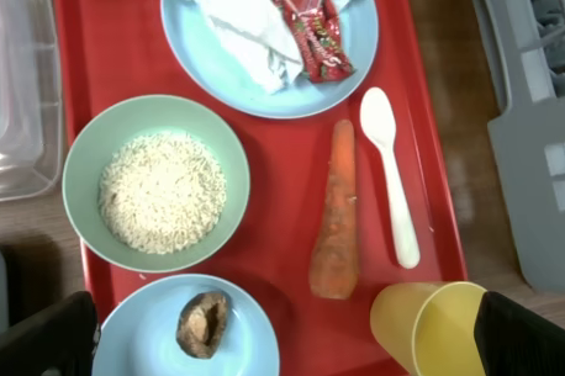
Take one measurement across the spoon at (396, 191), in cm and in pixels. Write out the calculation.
True size: about 15.8 cm
Edge pixels: (369, 89), (416, 265)
Size in pixels = sqrt((416 - 369)^2 + (265 - 89)^2) = 182 px
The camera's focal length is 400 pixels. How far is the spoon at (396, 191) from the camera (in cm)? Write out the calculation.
Distance = focal length * true size / size in pixels = 400 * 15.8 / 182 = 34.7 cm
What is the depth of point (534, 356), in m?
0.074
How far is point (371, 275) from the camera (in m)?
0.337
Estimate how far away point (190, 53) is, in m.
0.319
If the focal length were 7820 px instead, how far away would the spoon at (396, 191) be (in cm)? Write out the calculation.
Distance = focal length * true size / size in pixels = 7820 * 15.8 / 182 = 678.9 cm
